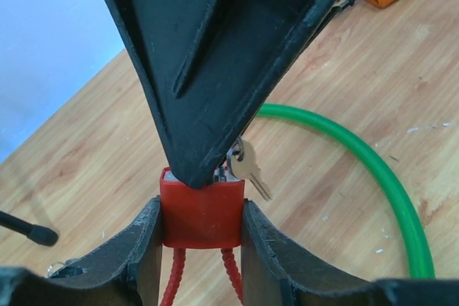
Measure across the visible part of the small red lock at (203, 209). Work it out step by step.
Real size ~ 3.1 cm
Endpoints: (161, 207), (242, 211)
Apparent size = sqrt((242 - 161)**2 + (211 - 207)**2) = 81 px
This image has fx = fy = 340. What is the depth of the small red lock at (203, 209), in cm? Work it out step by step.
Distance = focal length * real size / apparent size = 340 * 3.1 / 81 = 13.0 cm
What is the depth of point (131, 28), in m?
0.10
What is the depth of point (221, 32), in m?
0.09
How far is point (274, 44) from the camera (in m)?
0.08
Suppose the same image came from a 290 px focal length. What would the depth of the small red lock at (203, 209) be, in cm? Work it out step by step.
Distance = focal length * real size / apparent size = 290 * 3.1 / 81 = 11.1 cm
